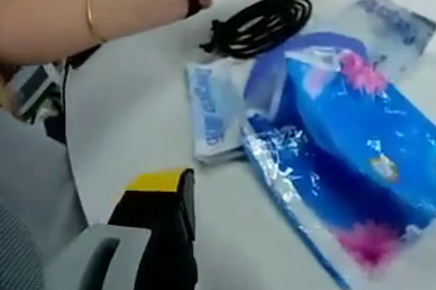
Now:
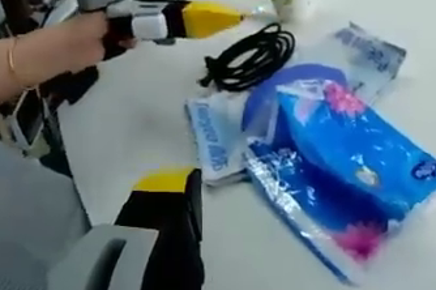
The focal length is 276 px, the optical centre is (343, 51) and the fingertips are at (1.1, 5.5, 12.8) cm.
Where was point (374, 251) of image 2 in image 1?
[385, 258]
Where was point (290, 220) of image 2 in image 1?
[287, 210]
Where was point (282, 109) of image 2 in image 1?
[290, 79]
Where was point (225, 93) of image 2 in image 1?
[229, 59]
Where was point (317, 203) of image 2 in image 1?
[321, 193]
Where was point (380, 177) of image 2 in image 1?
[399, 168]
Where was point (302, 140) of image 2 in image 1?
[310, 117]
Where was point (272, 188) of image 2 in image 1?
[270, 171]
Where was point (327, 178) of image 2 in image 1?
[335, 164]
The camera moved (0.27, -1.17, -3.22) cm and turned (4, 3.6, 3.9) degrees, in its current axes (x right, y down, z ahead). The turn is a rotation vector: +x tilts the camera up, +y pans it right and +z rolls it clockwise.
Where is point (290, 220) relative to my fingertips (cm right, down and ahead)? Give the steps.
Same point in image 1: (287, 210)
Lens distortion: too large to triangulate
Depth by eye ≈ 16.6 cm
Right of the camera ≈ -3.8 cm
Down from the camera ≈ 11.9 cm
Offset = (right, down, depth) - fingertips = (-3.8, 11.9, 16.6) - (1.1, 5.5, 12.8) = (-4.9, 6.4, 3.8) cm
Between the fingers? no
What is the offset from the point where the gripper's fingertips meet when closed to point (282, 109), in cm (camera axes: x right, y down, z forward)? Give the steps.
Same point in image 1: (290, 79)
Lens distortion: small
Corrected for the turn = (290, 79) rotated by (-4, -3.6, -3.9) degrees = (274, 103)
Parallax in x = 274 - 282 = -8 px, too small to triangulate
Depth by eye ≈ 19.6 cm
Right of the camera ≈ -4.5 cm
Down from the camera ≈ 4.2 cm
Offset = (right, down, depth) - fingertips = (-4.5, 4.2, 19.6) - (1.1, 5.5, 12.8) = (-5.6, -1.3, 6.8) cm
Between the fingers? no
